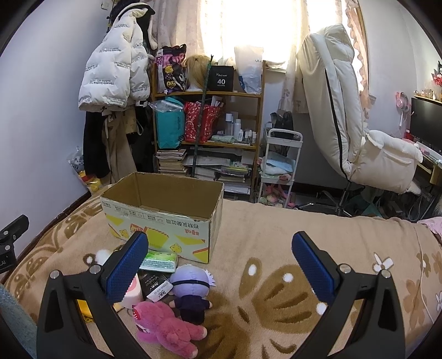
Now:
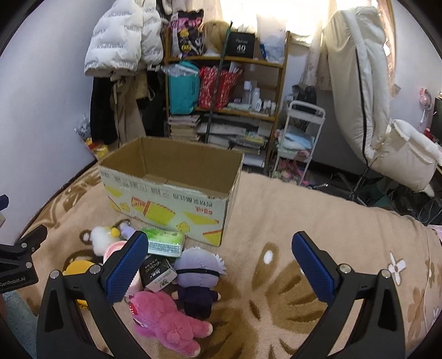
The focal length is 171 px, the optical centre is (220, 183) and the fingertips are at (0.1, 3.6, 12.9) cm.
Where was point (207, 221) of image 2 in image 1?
[195, 241]
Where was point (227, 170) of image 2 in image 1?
[210, 197]
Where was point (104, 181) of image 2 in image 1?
[106, 210]
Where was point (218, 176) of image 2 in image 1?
[203, 203]
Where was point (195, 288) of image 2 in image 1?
[188, 297]
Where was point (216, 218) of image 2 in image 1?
[202, 238]
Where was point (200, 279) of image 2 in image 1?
[192, 289]
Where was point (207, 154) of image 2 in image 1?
[194, 184]
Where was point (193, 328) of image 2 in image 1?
[190, 331]
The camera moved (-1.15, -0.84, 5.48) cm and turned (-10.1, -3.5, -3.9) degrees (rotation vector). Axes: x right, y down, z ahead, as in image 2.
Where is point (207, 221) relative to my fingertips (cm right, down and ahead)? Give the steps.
In image 1: (195, 241)
Lens distortion: too large to triangulate
Depth: about 24.4 cm
Right of the camera: about -1.9 cm
Down from the camera: about 5.6 cm
Offset = (right, down, depth) - fingertips = (-1.9, 5.6, 24.4) - (0.1, 3.6, 12.9) = (-2.0, 2.0, 11.5) cm
Between the fingers? no
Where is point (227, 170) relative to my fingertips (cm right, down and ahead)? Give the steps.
In image 1: (210, 197)
Lens distortion: small
Corrected for the turn = (210, 197) rotated by (10.1, 3.5, 3.9) degrees = (221, 166)
Parallax in x = 221 - 227 = -6 px, too small to triangulate
Depth: about 34.7 cm
Right of the camera = (x - centre x) * depth / focal length = (227 - 220) * 34.7 / 171 = 1.4 cm
Down from the camera = (y - centre y) * depth / focal length = (170 - 183) * 34.7 / 171 = -2.6 cm
Offset = (right, down, depth) - fingertips = (1.4, -2.6, 34.7) - (0.1, 3.6, 12.9) = (1.3, -6.2, 21.8) cm
Between the fingers? no
